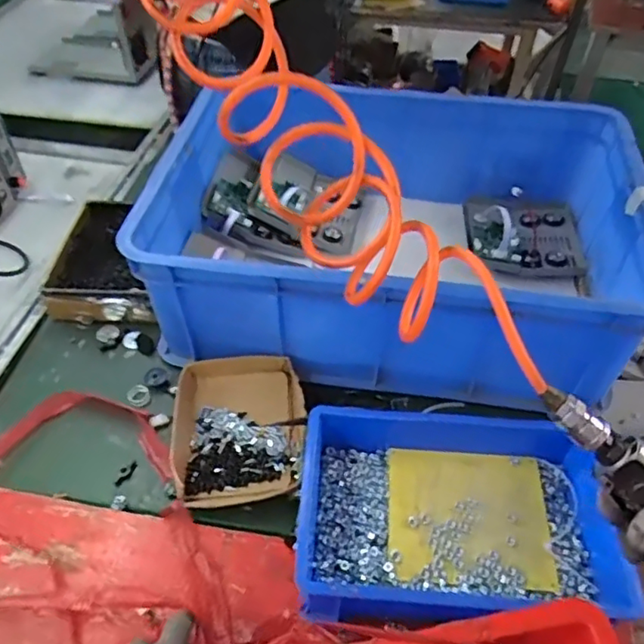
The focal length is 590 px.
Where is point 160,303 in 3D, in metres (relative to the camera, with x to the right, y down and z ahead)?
(-0.191, -0.022, 0.694)

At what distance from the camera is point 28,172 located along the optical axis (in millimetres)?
1022

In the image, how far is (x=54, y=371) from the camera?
757 mm

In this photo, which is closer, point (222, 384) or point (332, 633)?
point (332, 633)

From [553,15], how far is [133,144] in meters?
1.10

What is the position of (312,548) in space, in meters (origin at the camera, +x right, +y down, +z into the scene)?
(-0.010, 0.232, 0.594)

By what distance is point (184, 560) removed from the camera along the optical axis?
0.59 m

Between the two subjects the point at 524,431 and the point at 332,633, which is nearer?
the point at 332,633

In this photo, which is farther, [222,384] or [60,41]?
[60,41]

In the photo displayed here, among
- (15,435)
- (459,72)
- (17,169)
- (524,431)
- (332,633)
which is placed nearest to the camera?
(332,633)

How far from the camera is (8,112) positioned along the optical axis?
1.19 metres

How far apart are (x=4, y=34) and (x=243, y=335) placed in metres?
1.12

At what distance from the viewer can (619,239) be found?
741 millimetres

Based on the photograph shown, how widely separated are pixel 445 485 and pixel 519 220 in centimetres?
50.5

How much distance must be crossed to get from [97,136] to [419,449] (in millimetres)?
893

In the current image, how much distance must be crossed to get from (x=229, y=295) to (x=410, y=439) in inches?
10.19

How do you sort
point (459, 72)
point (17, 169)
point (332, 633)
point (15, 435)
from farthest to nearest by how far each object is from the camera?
point (459, 72) → point (17, 169) → point (15, 435) → point (332, 633)

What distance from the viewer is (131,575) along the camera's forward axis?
1.921 feet

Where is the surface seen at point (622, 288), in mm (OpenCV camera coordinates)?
(360, -40, 706)

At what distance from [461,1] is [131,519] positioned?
149.6 centimetres

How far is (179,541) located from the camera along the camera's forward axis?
1.979ft

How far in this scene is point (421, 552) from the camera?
584mm

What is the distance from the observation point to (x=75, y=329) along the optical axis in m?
0.81
